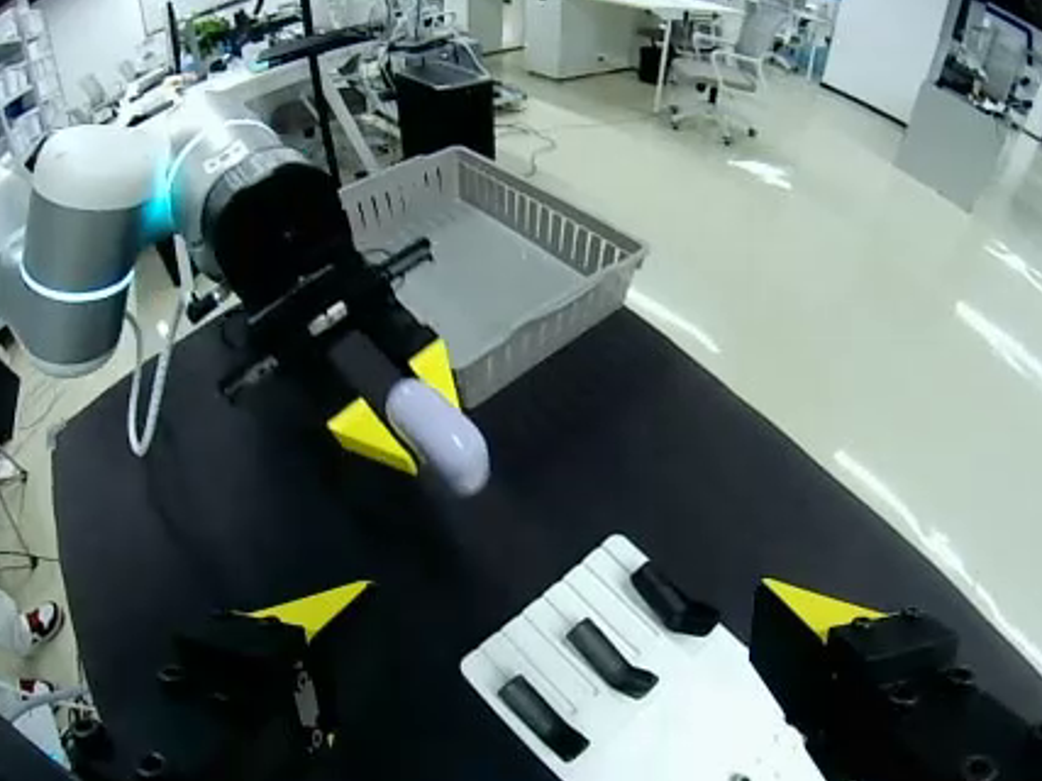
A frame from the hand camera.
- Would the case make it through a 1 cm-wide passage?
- No
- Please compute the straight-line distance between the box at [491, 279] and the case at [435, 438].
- Roughly 40.1 cm
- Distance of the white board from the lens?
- Roughly 28.5 cm
